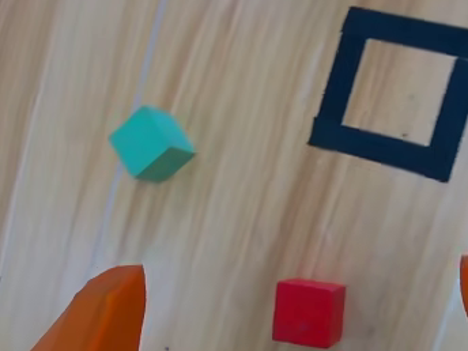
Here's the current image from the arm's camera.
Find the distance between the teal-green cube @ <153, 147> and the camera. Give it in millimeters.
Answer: 391mm
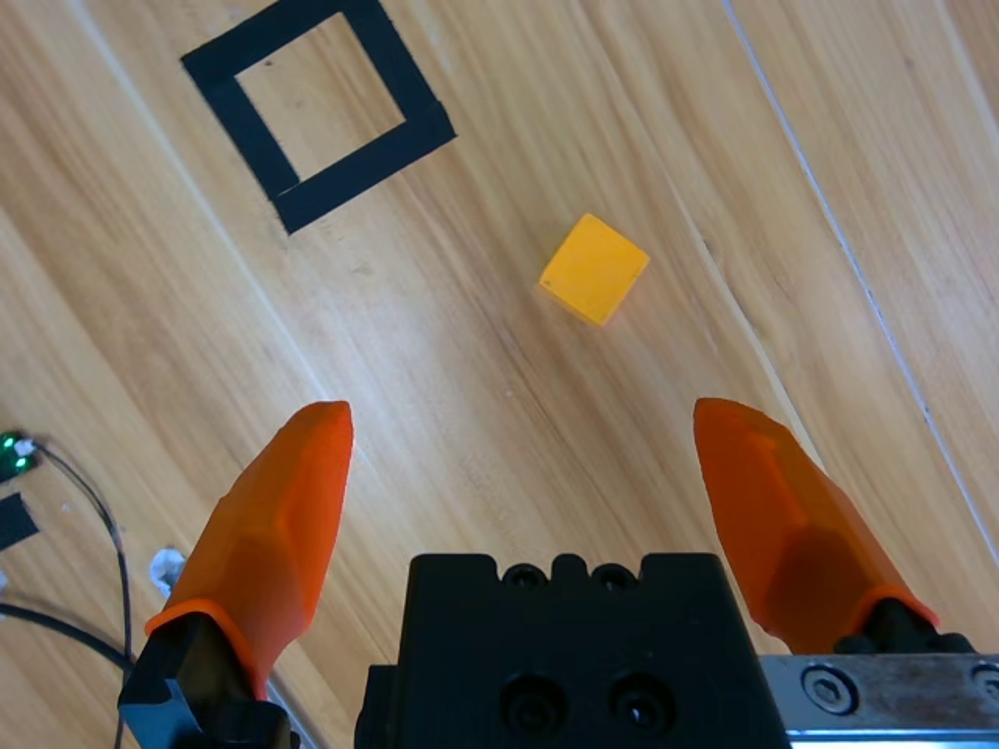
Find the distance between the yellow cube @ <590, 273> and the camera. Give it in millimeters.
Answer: 289mm
